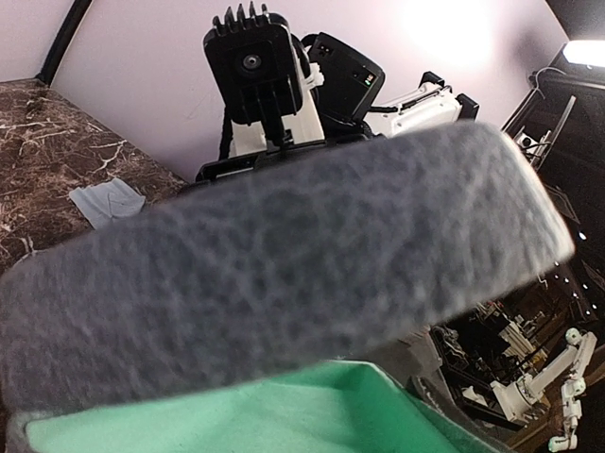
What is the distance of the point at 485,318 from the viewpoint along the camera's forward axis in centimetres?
324.1

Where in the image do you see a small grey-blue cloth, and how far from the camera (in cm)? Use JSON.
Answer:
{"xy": [106, 201], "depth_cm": 42.8}

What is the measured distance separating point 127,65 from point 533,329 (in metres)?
5.107

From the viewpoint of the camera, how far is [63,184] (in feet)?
1.266

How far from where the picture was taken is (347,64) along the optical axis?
0.687 ft

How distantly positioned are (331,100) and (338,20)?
1.639 feet

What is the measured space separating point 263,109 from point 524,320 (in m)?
5.180

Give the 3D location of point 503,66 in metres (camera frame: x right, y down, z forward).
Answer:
(0.505, -0.391, 0.605)

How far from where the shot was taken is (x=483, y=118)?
66.9cm

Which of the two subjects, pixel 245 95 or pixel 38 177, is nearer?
pixel 245 95

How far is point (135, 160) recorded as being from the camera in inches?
22.66

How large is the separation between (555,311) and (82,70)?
5.381m

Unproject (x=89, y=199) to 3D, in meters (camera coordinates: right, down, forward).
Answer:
(-0.294, -0.041, 0.401)

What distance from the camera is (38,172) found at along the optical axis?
0.362 m

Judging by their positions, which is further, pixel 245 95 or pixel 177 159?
pixel 177 159

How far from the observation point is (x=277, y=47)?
12.1 centimetres

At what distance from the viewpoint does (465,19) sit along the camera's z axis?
0.562m

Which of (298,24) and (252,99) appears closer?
(252,99)
